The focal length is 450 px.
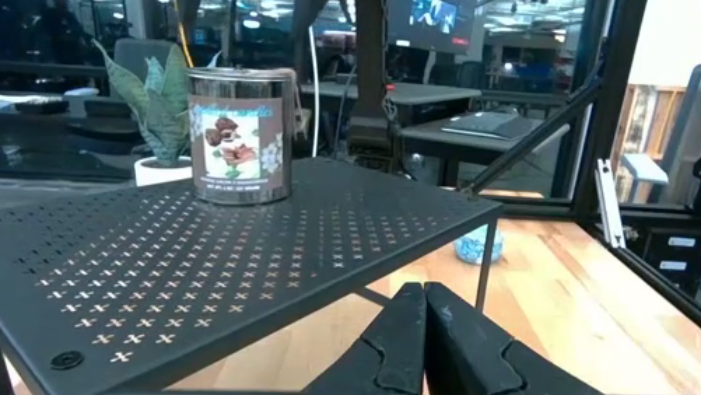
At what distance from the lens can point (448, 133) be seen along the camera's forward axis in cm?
111.7

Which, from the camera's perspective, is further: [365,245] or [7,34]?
[7,34]

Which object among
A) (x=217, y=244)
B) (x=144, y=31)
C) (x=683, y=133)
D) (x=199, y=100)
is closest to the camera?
(x=217, y=244)

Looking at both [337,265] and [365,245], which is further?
[365,245]

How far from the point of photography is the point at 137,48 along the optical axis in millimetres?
2622

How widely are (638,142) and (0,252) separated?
348.4 cm

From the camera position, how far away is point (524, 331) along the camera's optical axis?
42.7cm

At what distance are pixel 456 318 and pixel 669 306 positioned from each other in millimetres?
542

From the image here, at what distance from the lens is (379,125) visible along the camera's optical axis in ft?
2.282

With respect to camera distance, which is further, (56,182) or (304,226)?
(56,182)

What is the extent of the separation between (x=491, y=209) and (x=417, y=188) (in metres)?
0.072

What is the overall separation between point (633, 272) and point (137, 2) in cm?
331.5

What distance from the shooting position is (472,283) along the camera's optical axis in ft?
1.719

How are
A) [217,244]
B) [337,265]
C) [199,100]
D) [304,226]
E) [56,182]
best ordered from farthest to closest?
[56,182]
[199,100]
[304,226]
[217,244]
[337,265]

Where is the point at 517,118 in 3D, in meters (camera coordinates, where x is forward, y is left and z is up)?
(1.382, -0.515, 0.243)

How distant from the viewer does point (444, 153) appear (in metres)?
1.066

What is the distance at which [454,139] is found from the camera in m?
1.062

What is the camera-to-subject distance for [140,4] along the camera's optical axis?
10.030 ft

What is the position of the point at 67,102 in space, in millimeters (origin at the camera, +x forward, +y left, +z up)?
(1966, 1171, 390)

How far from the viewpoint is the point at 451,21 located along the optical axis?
1.409m

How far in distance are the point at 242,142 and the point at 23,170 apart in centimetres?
313.8

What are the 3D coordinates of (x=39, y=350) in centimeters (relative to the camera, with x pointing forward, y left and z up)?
(16.4, 11.1, -5.5)

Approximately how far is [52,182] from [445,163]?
8.272 feet
